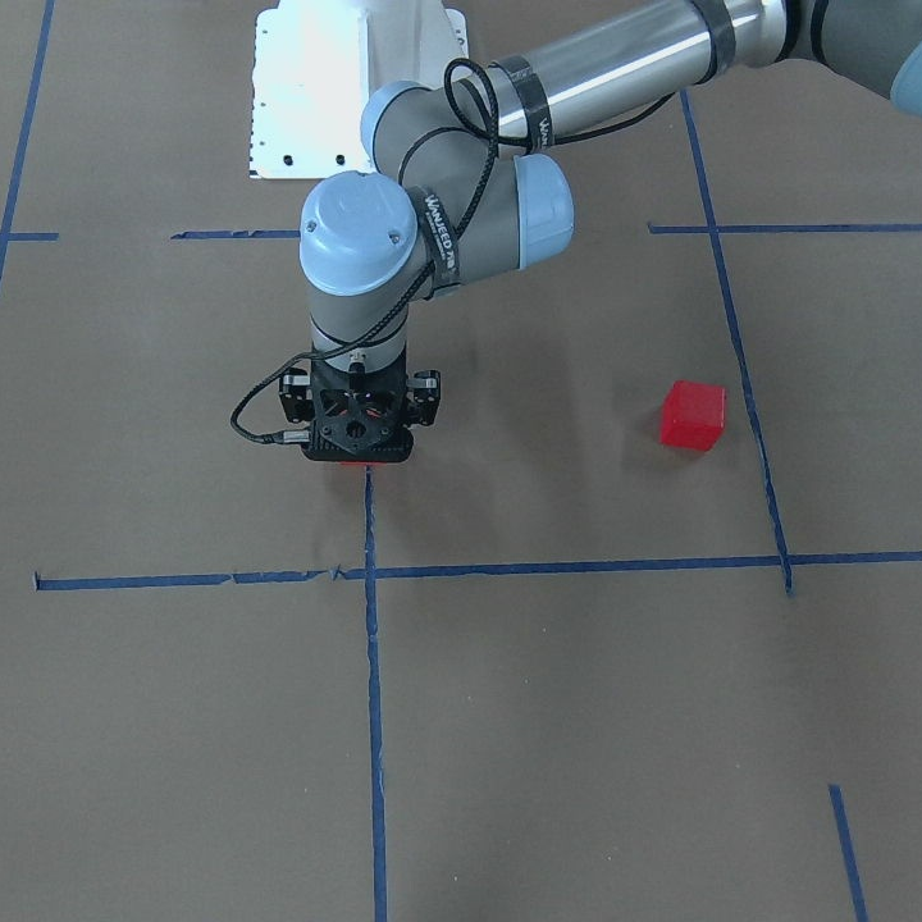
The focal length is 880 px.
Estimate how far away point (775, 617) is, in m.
0.838
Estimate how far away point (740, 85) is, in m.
1.121
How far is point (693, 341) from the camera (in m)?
0.959
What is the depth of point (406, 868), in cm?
72.9
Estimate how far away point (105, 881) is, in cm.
72.1
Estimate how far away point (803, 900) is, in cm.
72.9
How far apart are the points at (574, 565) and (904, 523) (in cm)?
33.9
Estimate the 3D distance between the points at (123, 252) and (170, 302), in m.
0.086
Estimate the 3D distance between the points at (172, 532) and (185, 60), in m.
0.617
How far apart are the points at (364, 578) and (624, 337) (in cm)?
38.9
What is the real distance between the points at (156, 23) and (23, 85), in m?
0.184
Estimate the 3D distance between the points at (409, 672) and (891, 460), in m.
0.546
